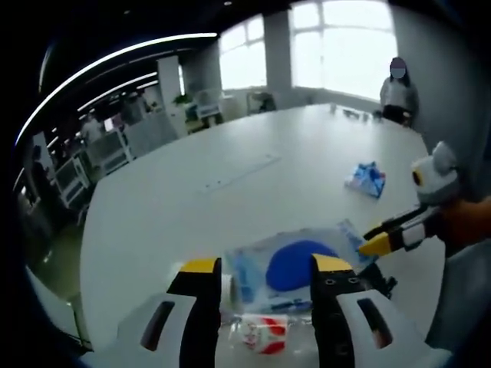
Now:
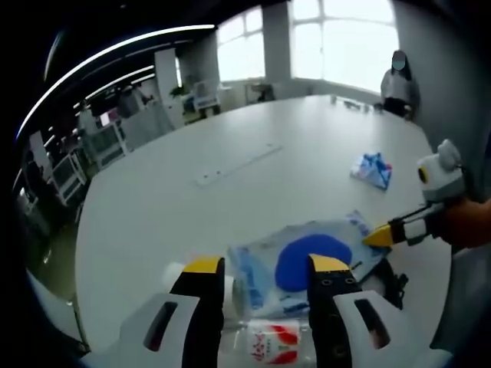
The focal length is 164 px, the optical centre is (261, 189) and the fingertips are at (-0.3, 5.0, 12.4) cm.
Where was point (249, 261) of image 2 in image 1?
[243, 262]
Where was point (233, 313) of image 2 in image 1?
[229, 308]
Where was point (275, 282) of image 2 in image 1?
[266, 282]
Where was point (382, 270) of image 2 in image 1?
[371, 274]
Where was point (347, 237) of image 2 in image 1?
[335, 243]
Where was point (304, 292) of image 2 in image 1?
[298, 291]
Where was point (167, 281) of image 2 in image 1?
[166, 283]
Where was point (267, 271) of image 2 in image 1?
[259, 272]
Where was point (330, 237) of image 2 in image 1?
[319, 243]
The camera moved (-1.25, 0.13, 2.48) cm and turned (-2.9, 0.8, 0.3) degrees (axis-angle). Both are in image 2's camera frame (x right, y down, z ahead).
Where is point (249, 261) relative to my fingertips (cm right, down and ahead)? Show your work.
Match in image 1: (243, 262)
Lens distortion: small
With the camera's turn undone = (243, 262) rotated by (2.9, -0.8, -0.3) degrees = (241, 252)
Shift in y = 252 − 261 = -9 px, too small to triangulate
Depth ≈ 20.7 cm
Right of the camera ≈ -1.6 cm
Down from the camera ≈ 9.9 cm
Offset = (right, down, depth) − fingertips = (-1.6, 9.9, 20.7) − (-0.3, 5.0, 12.4) = (-1.3, 4.9, 8.3) cm
Between the fingers? no
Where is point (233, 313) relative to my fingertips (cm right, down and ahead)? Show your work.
Match in image 1: (229, 308)
Lens distortion: large, but it has little effect on this depth
With the camera's turn undone = (229, 308) rotated by (2.9, -0.8, -0.3) degrees = (228, 296)
Shift in y = 296 − 313 = -17 px
Pixels from centre = 296 − 189 = 107 px
Depth = (focal length × move down − pixels from centre × move ahead) / shift = (164 × 0.13 − 107 × 2.48) / (-17) = (21.32 − 265.36) / (-17) = -244.04 / (-17) = 14.4 cm
Right of the camera ≈ -3.1 cm
Down from the camera ≈ 14.1 cm
Offset = (right, down, depth) − fingertips = (-3.1, 14.1, 14.4) − (-0.3, 5.0, 12.4) = (-2.8, 9.1, 2.0) cm
Between the fingers? no
